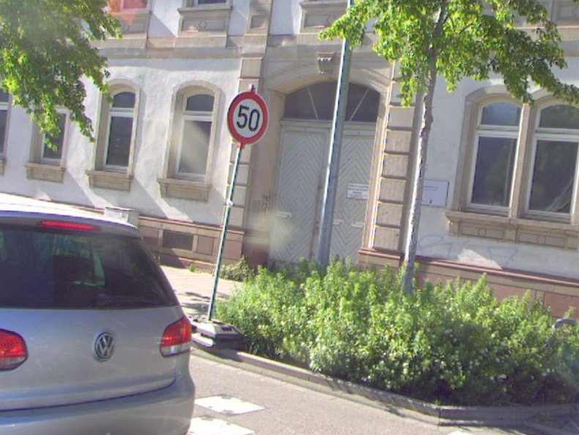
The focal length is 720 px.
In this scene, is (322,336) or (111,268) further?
(322,336)

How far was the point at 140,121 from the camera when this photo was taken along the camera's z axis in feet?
55.7

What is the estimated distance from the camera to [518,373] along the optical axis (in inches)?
280

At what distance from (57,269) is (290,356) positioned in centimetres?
493

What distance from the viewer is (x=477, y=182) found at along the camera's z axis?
1236cm

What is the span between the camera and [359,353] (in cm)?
717

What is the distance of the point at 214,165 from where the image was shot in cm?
1560

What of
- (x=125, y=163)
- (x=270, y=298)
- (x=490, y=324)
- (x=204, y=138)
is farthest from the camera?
(x=125, y=163)

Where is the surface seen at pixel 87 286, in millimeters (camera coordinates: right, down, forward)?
(-852, 286, 3172)

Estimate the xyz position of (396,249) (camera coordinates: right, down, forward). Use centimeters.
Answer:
(193, 54, 1283)

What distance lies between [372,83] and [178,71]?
4.98 m

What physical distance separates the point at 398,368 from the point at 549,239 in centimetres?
545

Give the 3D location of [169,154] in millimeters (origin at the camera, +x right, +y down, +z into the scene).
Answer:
(-2627, -1330, 16411)

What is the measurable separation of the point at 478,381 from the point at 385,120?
23.8ft

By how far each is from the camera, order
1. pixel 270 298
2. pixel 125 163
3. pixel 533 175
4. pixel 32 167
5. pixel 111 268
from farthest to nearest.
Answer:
pixel 32 167, pixel 125 163, pixel 533 175, pixel 270 298, pixel 111 268

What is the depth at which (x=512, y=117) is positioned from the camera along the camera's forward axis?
12.0m

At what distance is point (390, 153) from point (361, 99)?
1582mm

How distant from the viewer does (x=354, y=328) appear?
7394 millimetres

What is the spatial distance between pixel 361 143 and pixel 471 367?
25.2ft

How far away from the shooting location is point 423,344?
688cm

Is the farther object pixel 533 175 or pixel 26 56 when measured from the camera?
pixel 26 56

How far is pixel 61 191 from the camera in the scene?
1852 centimetres

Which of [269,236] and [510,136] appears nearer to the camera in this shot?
[510,136]
